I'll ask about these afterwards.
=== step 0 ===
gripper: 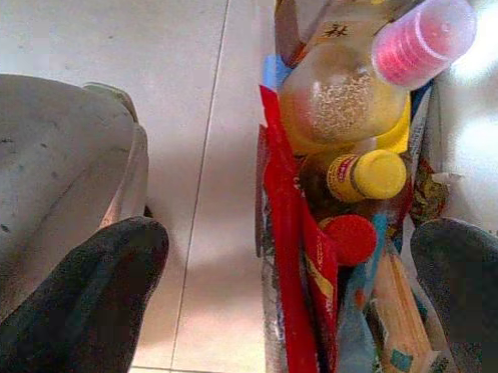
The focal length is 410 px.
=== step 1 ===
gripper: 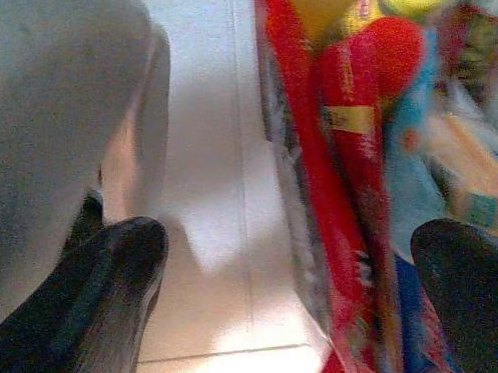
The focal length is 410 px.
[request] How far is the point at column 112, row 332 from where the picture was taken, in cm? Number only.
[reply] 7.1
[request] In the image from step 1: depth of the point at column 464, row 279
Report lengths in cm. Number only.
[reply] 7.9
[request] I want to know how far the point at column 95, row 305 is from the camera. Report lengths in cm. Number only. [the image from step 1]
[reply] 6.5
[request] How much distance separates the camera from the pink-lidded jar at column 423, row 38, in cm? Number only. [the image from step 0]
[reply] 20.1
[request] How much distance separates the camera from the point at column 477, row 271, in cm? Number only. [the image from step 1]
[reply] 7.4
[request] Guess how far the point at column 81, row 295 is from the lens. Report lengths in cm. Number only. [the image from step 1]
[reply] 6.6
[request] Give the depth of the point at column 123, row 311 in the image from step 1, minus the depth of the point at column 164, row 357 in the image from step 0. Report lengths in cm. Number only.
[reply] -49.8
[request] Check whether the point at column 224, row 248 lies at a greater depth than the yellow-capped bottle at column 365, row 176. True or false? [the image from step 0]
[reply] true
